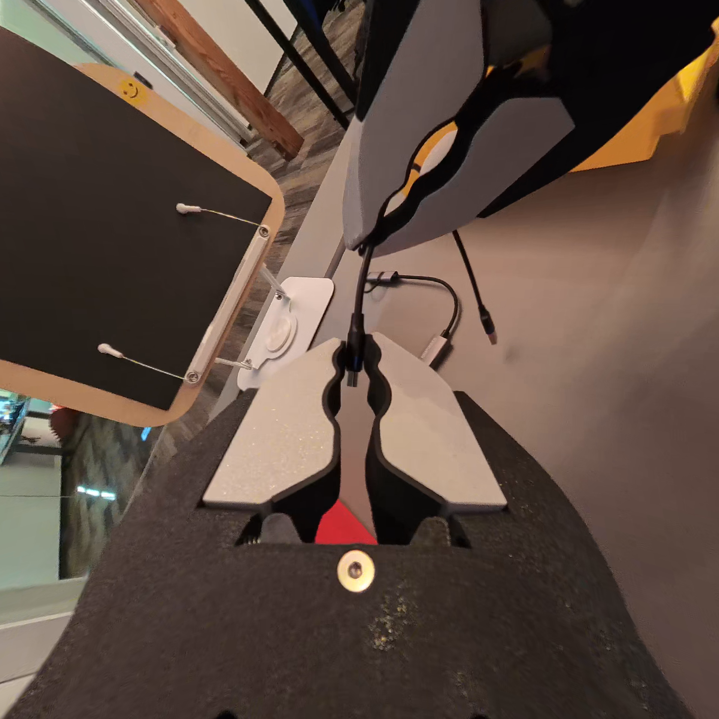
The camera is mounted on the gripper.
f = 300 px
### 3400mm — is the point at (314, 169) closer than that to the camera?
Yes.

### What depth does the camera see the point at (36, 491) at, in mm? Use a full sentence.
The range from the camera to the point at (36, 491) is 3801mm.

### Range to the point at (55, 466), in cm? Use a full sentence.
From the viewpoint of this photo, the point at (55, 466) is 441.1cm away.

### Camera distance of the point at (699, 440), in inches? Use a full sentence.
In this image, the depth of the point at (699, 440) is roughly 7.2in.

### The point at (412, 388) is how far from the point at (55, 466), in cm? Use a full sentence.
The vector from the point at (55, 466) to the point at (412, 388) has a length of 639.9cm.

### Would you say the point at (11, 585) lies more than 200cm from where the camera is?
Yes.

